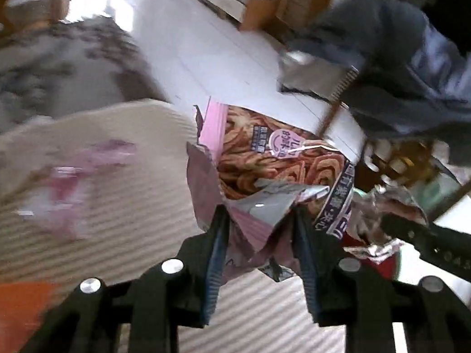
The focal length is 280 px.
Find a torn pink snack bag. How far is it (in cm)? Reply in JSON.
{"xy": [260, 171], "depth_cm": 12.9}
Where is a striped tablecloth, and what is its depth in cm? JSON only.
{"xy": [138, 185], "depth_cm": 29.3}
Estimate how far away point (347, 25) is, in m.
0.54
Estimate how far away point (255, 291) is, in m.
0.25
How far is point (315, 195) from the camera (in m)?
0.13
